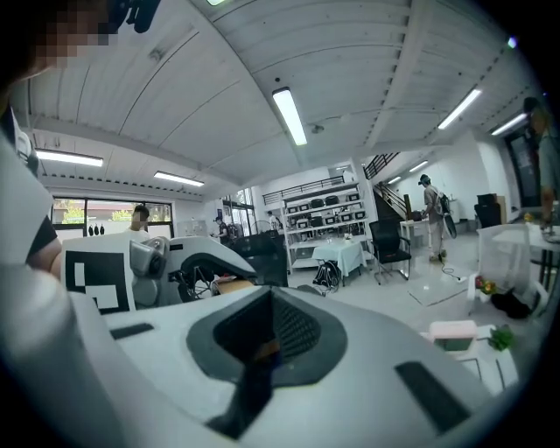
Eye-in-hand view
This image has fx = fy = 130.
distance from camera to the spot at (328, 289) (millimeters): 1932
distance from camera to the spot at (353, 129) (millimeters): 2114
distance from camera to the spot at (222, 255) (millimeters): 155
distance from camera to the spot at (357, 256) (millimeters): 2029
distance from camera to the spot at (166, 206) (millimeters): 3593
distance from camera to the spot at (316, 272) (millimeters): 2700
